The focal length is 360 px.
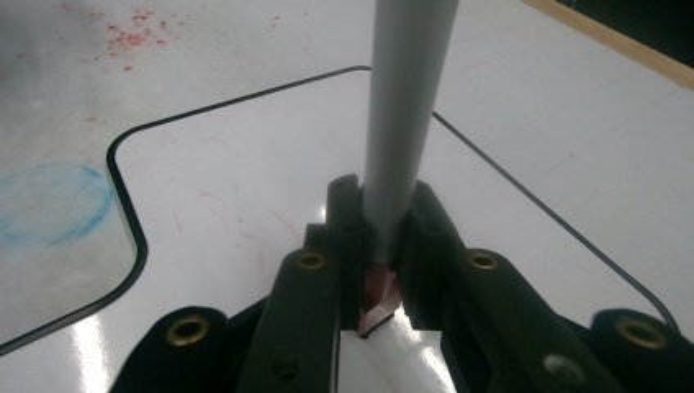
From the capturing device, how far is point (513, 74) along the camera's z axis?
248mm

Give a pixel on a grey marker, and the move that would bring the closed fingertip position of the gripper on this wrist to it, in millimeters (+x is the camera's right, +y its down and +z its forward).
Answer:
(405,123), offset (3, -21, -43)

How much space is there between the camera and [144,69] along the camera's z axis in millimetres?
204

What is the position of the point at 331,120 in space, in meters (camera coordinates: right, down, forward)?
(-0.008, -0.040, 0.189)

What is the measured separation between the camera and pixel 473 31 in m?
0.283

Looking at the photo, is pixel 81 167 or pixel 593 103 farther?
pixel 593 103

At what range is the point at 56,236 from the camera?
0.439ft

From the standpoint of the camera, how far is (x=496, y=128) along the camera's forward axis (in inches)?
8.13

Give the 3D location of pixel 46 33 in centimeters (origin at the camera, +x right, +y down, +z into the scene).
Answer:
(-18.3, -9.9, 21.6)

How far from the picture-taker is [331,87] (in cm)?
20.8

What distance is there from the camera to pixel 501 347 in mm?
53

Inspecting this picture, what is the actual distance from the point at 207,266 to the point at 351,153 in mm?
84

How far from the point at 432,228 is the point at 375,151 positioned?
0.072 feet

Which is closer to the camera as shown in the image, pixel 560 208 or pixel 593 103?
pixel 560 208

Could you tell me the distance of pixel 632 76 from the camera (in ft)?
0.875

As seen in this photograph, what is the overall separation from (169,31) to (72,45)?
55 millimetres

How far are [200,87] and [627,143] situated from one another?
25.3cm

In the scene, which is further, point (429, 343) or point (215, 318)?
point (429, 343)
